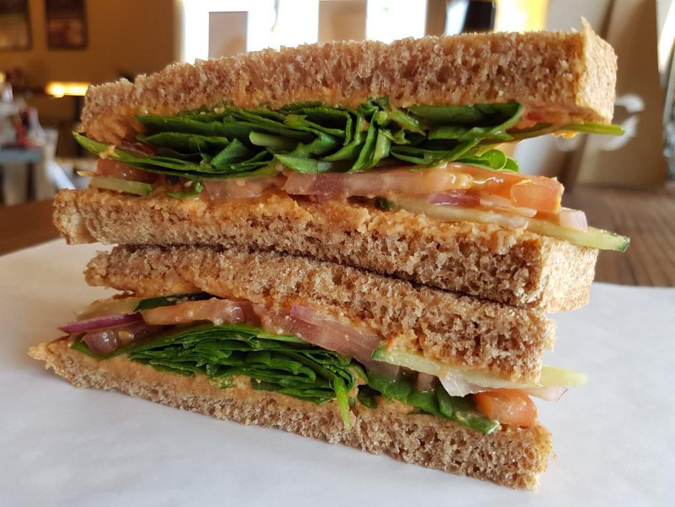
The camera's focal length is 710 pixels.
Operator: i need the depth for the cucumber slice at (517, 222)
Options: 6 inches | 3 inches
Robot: 6 inches
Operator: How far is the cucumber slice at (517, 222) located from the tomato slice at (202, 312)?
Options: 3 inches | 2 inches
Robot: 3 inches
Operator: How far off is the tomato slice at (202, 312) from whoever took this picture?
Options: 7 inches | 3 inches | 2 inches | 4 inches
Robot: 7 inches
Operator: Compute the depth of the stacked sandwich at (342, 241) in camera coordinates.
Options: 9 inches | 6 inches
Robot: 6 inches
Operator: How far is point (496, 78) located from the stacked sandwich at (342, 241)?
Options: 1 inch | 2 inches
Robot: 2 inches
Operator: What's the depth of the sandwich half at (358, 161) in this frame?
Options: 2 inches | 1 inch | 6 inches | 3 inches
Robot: 6 inches
